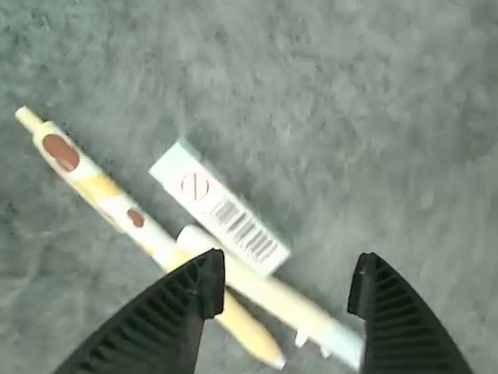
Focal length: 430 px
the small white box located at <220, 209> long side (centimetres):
6.4
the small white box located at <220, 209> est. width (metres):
0.018
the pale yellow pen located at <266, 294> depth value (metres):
0.176
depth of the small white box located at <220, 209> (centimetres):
16.8
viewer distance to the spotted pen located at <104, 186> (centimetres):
16.5
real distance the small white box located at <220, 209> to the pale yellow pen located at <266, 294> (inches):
1.6
